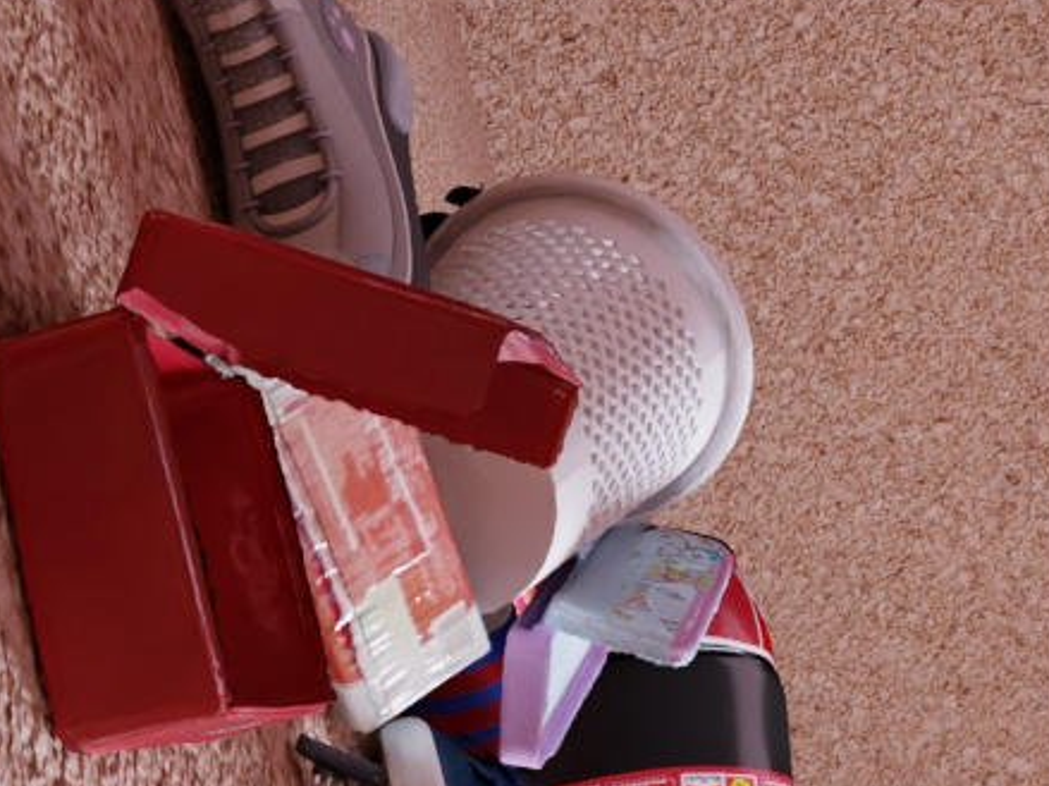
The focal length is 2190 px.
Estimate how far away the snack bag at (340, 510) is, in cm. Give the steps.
Edges: (219, 351), (359, 730)
Real span: about 17.2 cm
Apparent span = sqrt((359 - 219)^2 + (730 - 351)^2) = 404 px
Depth = focal length * real span / apparent span = 2190 * 17.2 / 404 = 93.2 cm
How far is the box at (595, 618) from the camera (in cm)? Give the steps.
Edges: (498, 750), (732, 552)
Real span: about 15.9 cm
Apparent span = sqrt((732 - 498)^2 + (750 - 552)^2) = 307 px
Depth = focal length * real span / apparent span = 2190 * 15.9 / 307 = 113.4 cm
